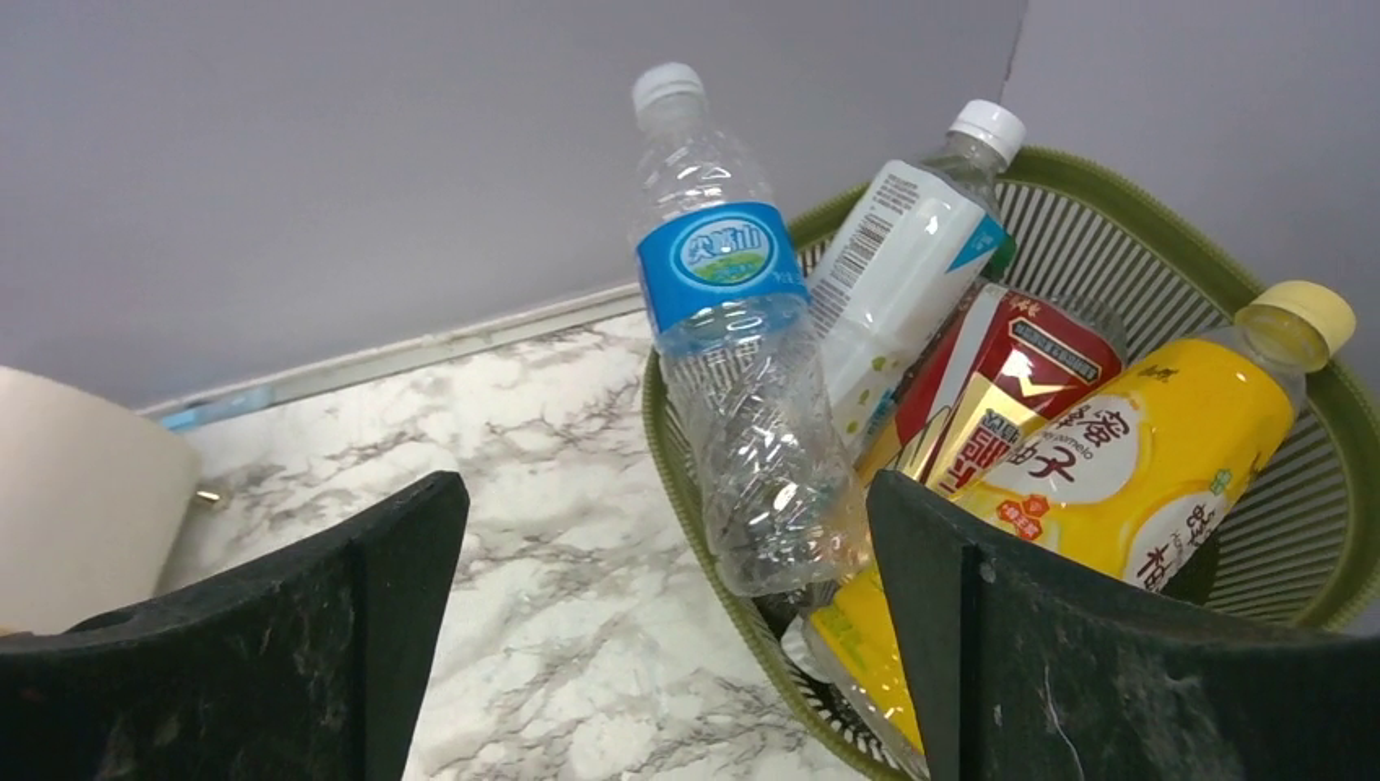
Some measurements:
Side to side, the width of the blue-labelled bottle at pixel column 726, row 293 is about 61 millimeters.
